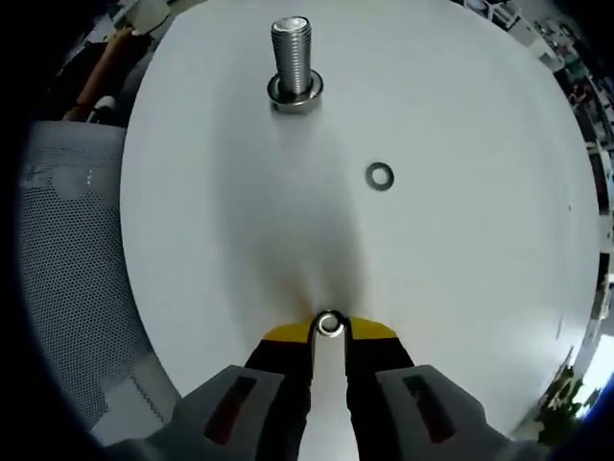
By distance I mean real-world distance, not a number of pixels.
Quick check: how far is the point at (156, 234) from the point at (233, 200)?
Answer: 0.075 m
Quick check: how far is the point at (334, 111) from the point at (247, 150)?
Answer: 0.066 m
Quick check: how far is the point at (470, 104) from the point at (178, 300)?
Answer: 0.309 m
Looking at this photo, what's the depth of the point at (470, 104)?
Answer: 0.129 m
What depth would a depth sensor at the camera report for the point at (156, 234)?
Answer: 0.120 m
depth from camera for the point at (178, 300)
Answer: 0.119 m
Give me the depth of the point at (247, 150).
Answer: 0.123 m
